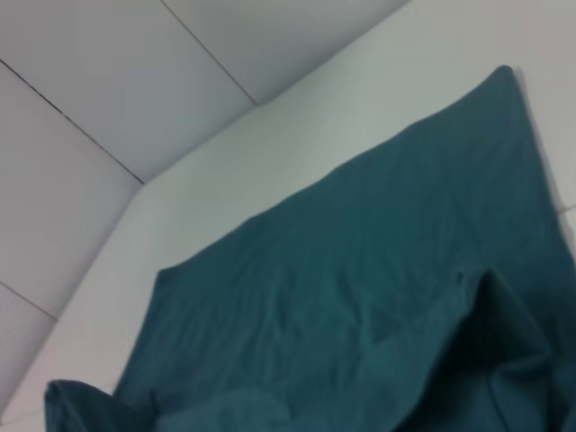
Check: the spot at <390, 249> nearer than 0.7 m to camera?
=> yep
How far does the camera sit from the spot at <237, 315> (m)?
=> 0.575 m
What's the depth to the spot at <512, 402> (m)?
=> 0.297 m
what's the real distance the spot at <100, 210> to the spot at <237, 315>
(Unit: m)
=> 0.722 m
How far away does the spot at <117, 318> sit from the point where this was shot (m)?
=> 0.816 m
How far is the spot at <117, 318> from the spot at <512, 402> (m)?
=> 0.645 m
